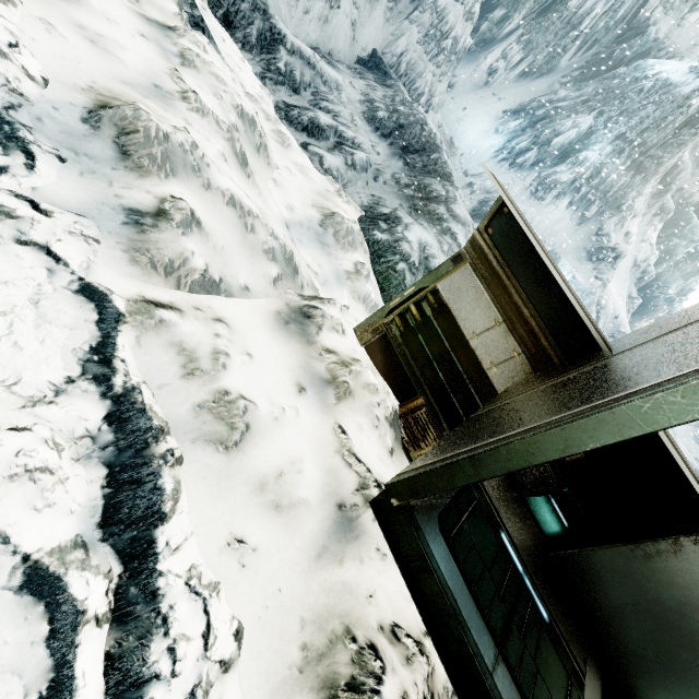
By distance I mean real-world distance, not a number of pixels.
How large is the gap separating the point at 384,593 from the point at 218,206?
226 inches

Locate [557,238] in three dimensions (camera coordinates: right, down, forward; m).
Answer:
(15.14, -8.07, 25.44)

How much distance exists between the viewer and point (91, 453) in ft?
9.36

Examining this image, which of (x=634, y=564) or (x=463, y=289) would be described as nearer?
(x=634, y=564)

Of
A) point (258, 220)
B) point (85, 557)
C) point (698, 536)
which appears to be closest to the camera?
point (85, 557)

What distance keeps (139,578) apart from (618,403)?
333cm

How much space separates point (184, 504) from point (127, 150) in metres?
4.37

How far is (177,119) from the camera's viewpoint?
570 centimetres

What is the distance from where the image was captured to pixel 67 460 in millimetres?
2691

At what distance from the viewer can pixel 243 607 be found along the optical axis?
3092mm

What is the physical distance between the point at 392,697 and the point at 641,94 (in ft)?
115

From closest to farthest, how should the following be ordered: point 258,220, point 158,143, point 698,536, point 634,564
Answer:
point 698,536
point 634,564
point 158,143
point 258,220

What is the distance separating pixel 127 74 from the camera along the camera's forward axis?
5480 mm

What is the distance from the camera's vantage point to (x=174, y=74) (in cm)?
634

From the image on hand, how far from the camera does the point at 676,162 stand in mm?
30891

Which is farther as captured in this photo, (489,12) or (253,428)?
(489,12)

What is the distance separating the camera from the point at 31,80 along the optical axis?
4.12 m

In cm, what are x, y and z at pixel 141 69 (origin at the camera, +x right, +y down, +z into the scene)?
(-345, -464, 579)

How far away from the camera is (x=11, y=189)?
11.2 feet

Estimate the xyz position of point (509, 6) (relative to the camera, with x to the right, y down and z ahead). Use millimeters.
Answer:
(12525, -26889, 27359)

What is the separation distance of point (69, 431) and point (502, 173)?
30213mm

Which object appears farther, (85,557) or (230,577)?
(230,577)

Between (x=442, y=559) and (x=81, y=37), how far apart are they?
8075 mm
